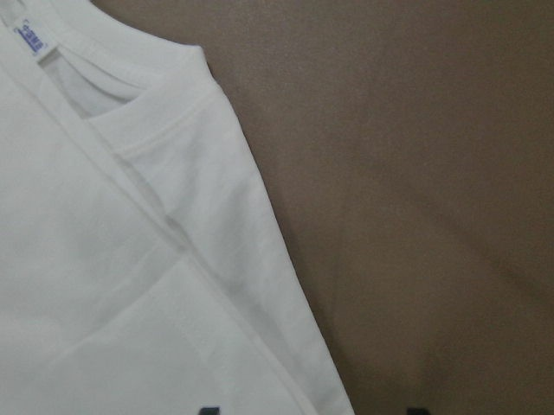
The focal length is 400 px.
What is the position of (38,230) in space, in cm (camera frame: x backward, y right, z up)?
(-19.7, -11.8, -1.2)

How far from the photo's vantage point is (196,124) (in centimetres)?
18.9

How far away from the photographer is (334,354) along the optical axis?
163 millimetres

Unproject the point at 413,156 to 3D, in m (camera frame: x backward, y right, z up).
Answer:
(-0.170, 0.058, 0.021)

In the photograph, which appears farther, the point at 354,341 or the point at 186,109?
the point at 186,109

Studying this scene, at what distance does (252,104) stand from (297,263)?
3.03 inches

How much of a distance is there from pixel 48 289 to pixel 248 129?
12.1 cm

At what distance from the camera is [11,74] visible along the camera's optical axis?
214mm

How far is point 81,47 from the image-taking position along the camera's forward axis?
208mm

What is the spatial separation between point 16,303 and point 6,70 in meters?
0.125

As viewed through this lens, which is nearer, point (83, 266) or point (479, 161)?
point (479, 161)

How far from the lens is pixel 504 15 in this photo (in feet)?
0.569

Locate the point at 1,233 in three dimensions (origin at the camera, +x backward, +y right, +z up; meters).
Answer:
(-0.200, -0.139, -0.014)

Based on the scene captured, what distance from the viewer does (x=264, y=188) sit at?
17.9 cm

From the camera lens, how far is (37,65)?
21.2cm

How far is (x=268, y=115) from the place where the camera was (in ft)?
0.609

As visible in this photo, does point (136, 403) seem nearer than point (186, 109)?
Yes

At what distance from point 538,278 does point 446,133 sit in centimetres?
6.8

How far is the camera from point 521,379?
0.150 meters

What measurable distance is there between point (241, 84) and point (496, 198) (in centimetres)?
12.3

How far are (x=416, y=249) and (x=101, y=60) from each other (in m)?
0.178
